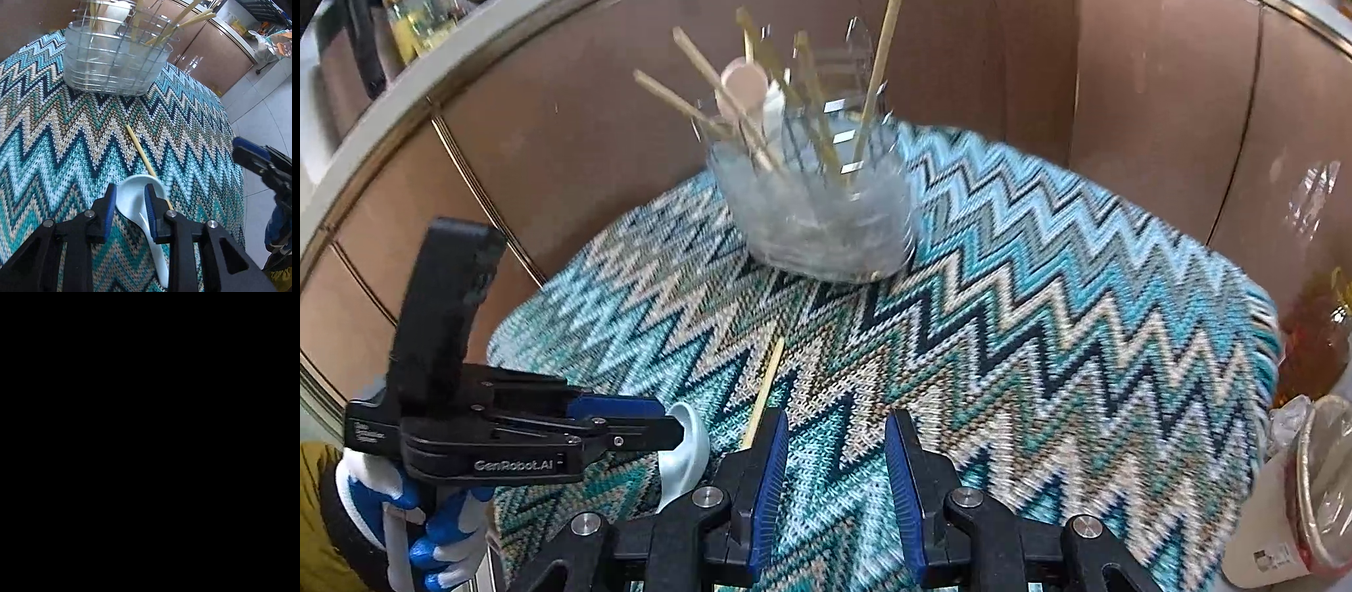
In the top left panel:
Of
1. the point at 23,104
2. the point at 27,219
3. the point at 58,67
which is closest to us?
the point at 27,219

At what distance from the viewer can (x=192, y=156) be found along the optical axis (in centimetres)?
20.9

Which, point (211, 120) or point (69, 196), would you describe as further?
point (211, 120)

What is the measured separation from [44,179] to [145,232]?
11.6 centimetres

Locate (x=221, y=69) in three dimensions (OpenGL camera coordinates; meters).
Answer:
(0.563, 0.555, -0.786)

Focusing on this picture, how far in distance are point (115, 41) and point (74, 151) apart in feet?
0.424

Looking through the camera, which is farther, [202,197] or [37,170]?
[202,197]

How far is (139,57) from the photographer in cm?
14.3

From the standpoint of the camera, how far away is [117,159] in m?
0.152

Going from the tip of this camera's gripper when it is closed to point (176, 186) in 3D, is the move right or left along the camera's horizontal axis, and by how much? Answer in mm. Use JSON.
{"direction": "right", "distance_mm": 54}

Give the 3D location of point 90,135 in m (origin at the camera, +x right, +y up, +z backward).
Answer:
(-0.063, 0.012, -0.149)

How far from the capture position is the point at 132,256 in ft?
0.351

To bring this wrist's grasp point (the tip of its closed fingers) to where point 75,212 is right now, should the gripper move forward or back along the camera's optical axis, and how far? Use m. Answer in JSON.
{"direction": "back", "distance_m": 0.022}

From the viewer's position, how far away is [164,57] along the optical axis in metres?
0.153

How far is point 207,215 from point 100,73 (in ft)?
0.808

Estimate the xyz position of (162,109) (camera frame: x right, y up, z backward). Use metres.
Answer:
(0.030, 0.062, -0.230)

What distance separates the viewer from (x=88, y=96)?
0.175 m

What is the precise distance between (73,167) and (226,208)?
9.64 inches

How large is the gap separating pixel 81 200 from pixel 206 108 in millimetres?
332

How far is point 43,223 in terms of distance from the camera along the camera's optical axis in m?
0.053

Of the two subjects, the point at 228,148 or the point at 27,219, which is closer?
the point at 27,219

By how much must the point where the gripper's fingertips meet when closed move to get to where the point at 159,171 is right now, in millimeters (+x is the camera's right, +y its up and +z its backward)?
(32, 9, -41)

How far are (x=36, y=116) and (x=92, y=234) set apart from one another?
0.150m

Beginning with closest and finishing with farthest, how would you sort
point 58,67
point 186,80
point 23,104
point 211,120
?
point 23,104 → point 58,67 → point 211,120 → point 186,80

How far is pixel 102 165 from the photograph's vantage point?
0.462ft

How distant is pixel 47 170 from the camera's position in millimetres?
110

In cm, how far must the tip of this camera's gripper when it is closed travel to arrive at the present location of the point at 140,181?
1.4
